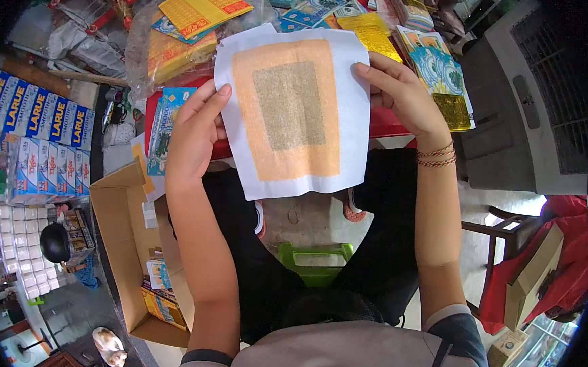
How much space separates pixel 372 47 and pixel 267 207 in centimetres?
63.7

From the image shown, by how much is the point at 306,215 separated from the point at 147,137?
0.612 m

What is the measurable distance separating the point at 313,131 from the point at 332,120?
27 millimetres

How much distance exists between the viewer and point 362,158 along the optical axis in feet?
0.913

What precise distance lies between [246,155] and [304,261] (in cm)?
60.9

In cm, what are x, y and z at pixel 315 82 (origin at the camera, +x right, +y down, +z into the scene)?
(2.6, -11.7, 22.0)

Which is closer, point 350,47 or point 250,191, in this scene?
point 350,47

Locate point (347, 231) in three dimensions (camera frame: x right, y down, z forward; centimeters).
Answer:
(20.3, 18.0, 75.7)

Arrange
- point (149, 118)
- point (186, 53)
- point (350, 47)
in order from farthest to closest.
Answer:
point (149, 118)
point (186, 53)
point (350, 47)

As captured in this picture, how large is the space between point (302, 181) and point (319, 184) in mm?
24

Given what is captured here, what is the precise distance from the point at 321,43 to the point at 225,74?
11.7cm

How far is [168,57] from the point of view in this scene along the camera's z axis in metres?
0.247

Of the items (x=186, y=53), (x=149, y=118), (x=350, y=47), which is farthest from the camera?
(x=149, y=118)

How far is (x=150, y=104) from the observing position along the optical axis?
29.6 centimetres

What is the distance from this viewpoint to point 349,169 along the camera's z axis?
11.09 inches

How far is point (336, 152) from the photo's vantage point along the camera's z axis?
0.860 ft

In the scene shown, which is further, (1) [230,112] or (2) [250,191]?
(2) [250,191]

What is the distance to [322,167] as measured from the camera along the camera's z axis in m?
0.276

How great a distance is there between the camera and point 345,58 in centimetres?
20.5

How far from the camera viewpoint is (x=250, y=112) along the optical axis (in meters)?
0.234

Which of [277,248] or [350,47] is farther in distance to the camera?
[277,248]

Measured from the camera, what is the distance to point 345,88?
222 mm

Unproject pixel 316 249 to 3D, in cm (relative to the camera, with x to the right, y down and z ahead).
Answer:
(8.9, 25.6, 77.9)
